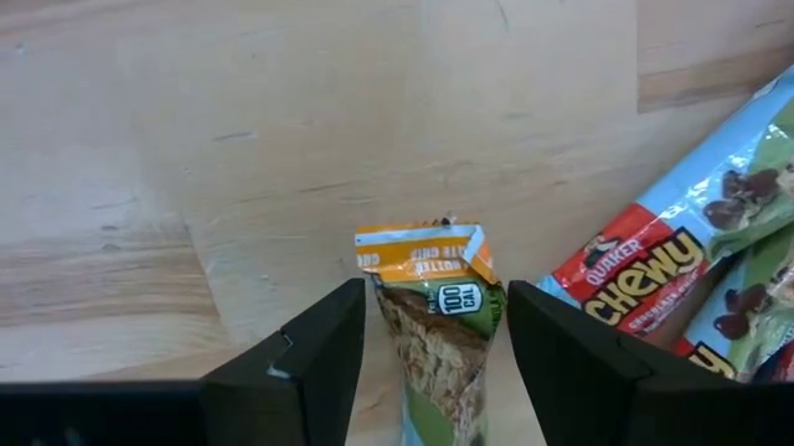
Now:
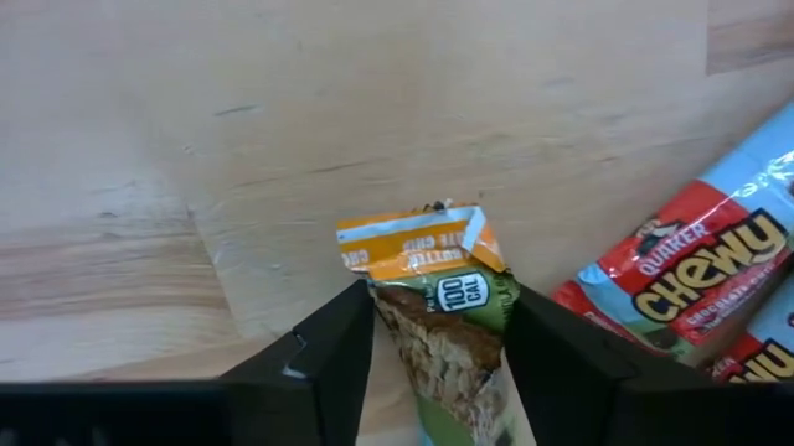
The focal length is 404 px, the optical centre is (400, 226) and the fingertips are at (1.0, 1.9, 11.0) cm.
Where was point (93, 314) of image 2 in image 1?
[90, 320]
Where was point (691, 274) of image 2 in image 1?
[630, 283]
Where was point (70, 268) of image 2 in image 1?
[69, 277]
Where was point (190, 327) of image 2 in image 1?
[182, 333]
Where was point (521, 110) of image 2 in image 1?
[483, 141]
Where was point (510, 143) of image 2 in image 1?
[473, 168]
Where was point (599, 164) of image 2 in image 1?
[551, 187]
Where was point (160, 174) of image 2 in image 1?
[158, 191]
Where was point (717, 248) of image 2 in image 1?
[649, 261]
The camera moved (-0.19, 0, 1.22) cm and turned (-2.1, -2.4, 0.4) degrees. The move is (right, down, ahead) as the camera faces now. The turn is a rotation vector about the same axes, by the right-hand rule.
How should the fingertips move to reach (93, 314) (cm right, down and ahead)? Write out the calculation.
Match in image 1: (90, 320)
Lens distortion: small
With the camera's turn undone = (90, 320) rotated by (2.1, 2.4, -0.4) degrees = (119, 304)
Disparity in x = 119 - 93 = 26 px
Pixels from centre = 119 - 400 = -281 px
Depth = (focal length * move right - pixels from centre * move ahead) / disparity = (404 * (-0.19) - (-281) * 1.22) / 26 = (-76.76 - (-342.82)) / 26 = 266.06 / 26 = 10.2 cm
Right of the camera: about -7.9 cm
Down from the camera: about 2.2 cm
Offset = (right, down, depth) - fingertips = (-7.9, 2.2, 10.2) - (1.0, 1.9, 11.0) = (-8.9, 0.3, -0.8) cm
If I closed now, would that point be between the fingertips? no
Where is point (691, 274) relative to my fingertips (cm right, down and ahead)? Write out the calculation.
Match in image 1: (630, 283)
Lens distortion: small
With the camera's turn undone = (630, 283) rotated by (2.1, 2.4, -0.4) degrees = (652, 268)
Disparity in x = 652 - 691 = -39 px
Pixels from centre = 652 - 400 = 252 px
Depth = (focal length * move right - pixels from centre * move ahead) / disparity = (404 * (-0.19) - 252 * 1.22) / (-39) = (-76.76 - 307.44) / (-39) = -384.2 / (-39) = 9.9 cm
Right of the camera = (x - centre x) * depth / focal length = (691 - 400) * 9.9 / 404 = 7.1 cm
Down from the camera = (y - centre y) * depth / focal length = (274 - 226) * 9.9 / 404 = 1.2 cm
Offset = (right, down, depth) - fingertips = (7.1, 1.2, 9.9) - (1.0, 1.9, 11.0) = (6.1, -0.7, -1.1) cm
If I closed now, would that point be between the fingertips? no
